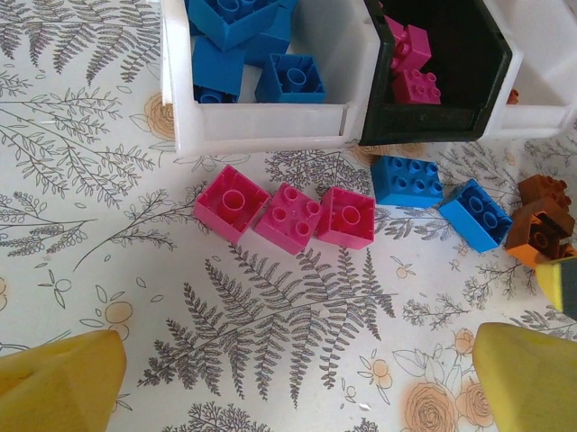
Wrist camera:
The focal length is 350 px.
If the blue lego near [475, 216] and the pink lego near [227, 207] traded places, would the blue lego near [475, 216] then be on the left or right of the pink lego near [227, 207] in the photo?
left

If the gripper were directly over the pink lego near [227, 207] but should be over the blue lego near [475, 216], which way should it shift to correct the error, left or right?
right

